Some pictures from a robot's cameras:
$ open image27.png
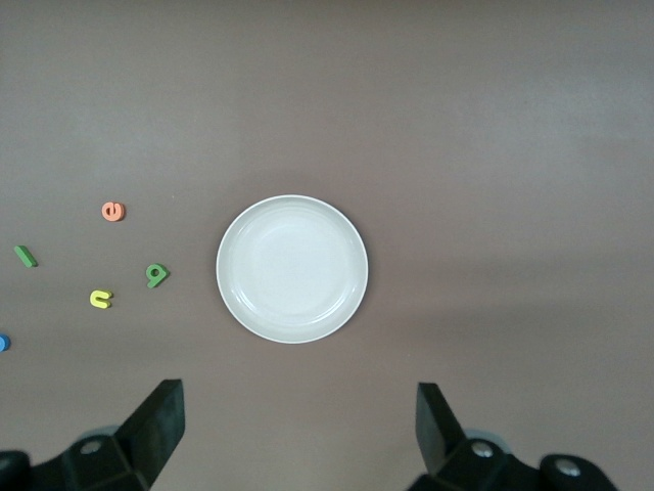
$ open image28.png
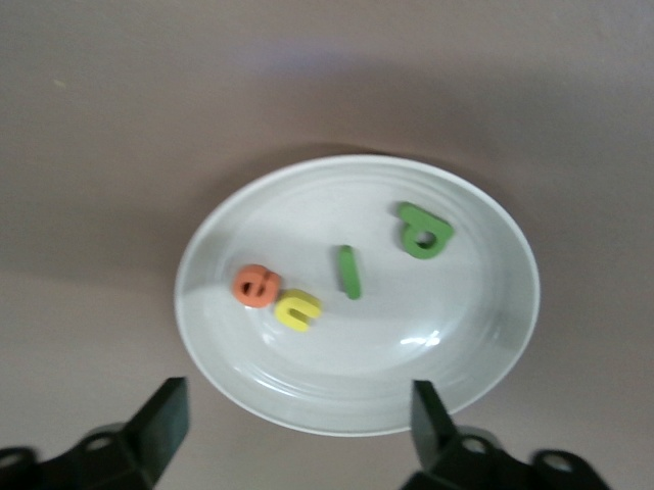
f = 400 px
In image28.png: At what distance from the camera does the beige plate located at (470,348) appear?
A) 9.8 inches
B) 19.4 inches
A) 9.8 inches
